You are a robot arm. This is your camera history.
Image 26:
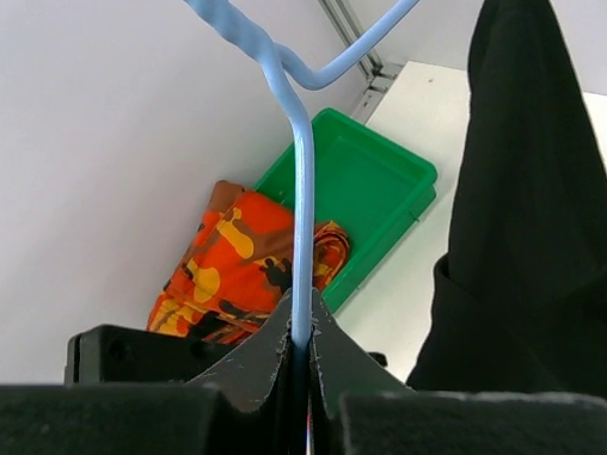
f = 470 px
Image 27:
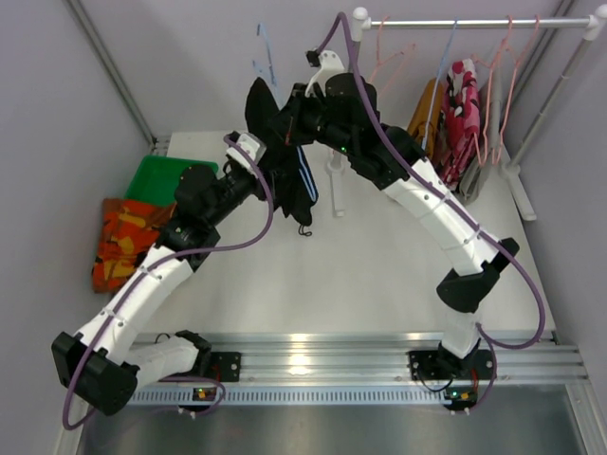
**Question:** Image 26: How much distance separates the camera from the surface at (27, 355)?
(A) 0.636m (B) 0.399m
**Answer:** (A) 0.636m

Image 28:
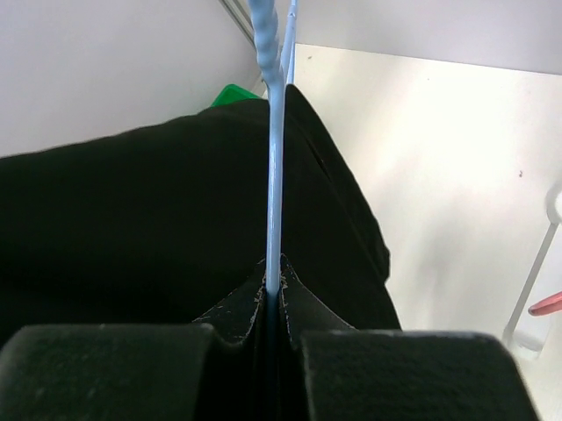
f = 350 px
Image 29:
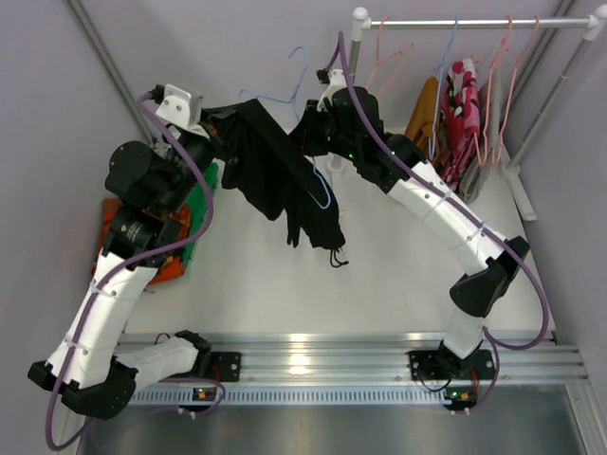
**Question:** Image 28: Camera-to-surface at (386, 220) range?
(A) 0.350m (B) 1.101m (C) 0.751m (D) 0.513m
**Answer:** (D) 0.513m

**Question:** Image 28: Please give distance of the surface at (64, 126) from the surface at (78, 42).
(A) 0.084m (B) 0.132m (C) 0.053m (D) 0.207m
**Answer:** (B) 0.132m

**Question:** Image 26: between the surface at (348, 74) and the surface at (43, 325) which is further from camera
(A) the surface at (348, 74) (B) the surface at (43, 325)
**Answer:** (A) the surface at (348, 74)

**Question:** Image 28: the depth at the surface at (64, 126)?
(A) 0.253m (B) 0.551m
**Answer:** (B) 0.551m

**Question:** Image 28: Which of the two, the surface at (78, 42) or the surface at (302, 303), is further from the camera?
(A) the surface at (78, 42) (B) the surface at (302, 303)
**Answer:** (A) the surface at (78, 42)

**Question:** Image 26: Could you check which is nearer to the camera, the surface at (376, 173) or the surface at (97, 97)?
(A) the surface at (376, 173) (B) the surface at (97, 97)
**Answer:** (B) the surface at (97, 97)

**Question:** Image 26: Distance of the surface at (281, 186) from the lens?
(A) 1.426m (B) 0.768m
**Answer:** (B) 0.768m

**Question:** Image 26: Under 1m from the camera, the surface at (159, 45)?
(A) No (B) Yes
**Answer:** (B) Yes

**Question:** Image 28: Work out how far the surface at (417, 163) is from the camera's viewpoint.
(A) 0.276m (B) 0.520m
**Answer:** (B) 0.520m

